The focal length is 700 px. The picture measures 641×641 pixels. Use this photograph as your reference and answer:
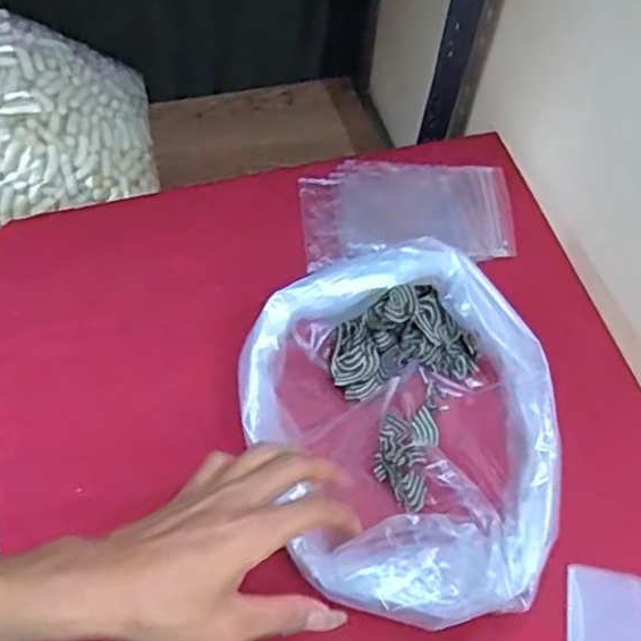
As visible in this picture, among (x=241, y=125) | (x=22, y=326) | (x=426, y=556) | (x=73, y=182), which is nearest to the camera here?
(x=426, y=556)

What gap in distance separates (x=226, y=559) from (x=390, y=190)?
402 mm

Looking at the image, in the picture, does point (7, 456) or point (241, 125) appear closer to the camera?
point (7, 456)

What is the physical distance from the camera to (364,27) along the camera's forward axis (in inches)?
40.28

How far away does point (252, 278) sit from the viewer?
22.87 inches

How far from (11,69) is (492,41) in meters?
0.48

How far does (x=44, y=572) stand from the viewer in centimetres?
33.9

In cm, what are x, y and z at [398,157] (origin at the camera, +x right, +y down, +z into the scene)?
(7.6, -15.8, 68.3)

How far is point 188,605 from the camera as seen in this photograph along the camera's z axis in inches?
13.60

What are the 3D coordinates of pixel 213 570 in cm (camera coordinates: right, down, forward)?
(-5.3, 12.5, 35.1)

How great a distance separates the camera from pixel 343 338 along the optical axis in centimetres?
55.1

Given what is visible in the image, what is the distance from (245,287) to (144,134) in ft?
1.13

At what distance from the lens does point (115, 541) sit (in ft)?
1.18

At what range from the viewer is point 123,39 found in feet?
2.79

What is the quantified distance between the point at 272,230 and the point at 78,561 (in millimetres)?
340

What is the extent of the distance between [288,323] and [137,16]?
0.51m

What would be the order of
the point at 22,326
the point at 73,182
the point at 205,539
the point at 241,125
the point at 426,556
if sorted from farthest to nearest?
the point at 241,125, the point at 73,182, the point at 22,326, the point at 426,556, the point at 205,539

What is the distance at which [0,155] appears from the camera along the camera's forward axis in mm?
695

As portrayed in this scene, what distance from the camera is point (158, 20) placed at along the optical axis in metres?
0.84

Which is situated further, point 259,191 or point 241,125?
point 241,125

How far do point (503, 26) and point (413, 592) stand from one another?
0.53 m

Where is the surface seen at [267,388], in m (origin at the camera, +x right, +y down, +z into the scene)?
(-0.037, 0.047, 0.488)

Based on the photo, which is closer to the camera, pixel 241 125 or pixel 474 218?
pixel 474 218
